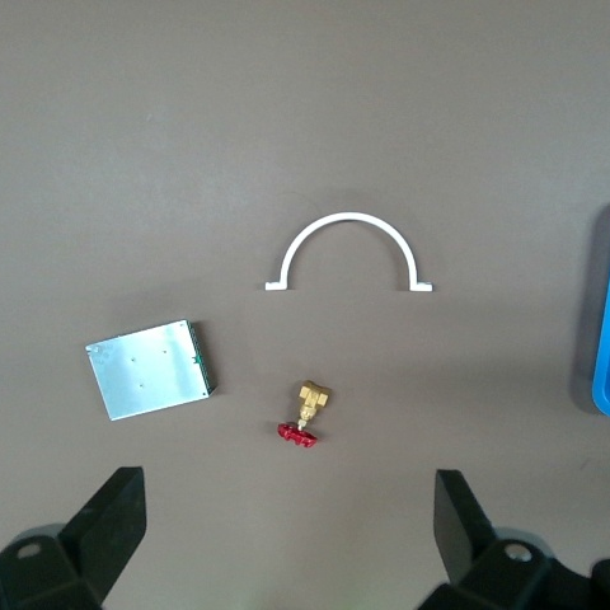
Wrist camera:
| sideways move to the white curved clip | 0.127 meters right |
| fingertip approach distance the white curved clip | 0.423 meters |
